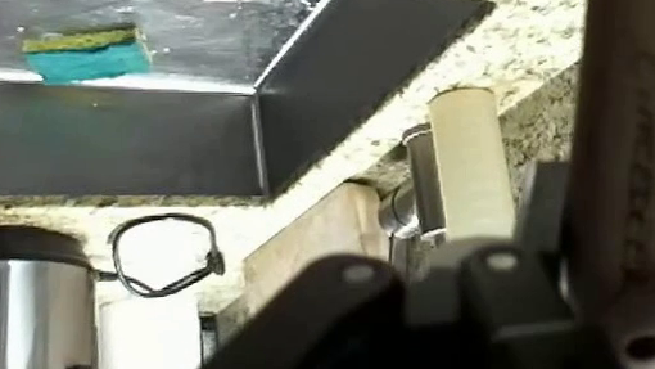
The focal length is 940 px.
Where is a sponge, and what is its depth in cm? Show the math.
Position in the image: (82, 54)
Edges: (28, 62), (142, 47)
Size in pixels = sqrt((142 - 28)^2 + (62 - 47)^2) = 115 px
True size ≈ 11.8 cm
Depth = focal length * true size / size in pixels = 940 * 11.8 / 115 = 96.5 cm
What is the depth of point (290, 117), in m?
1.076
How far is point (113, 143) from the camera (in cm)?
107.0
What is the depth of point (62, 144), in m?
1.042
